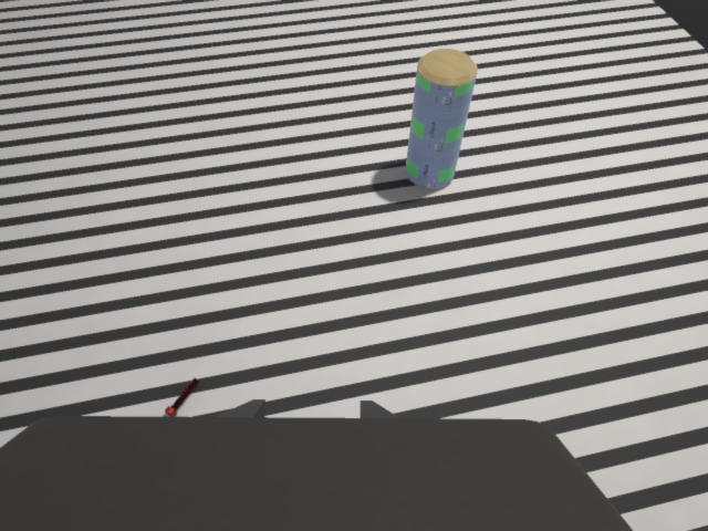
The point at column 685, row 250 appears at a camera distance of fifty centimetres.
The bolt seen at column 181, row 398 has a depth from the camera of forty centimetres.
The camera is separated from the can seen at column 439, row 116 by forty-six centimetres.
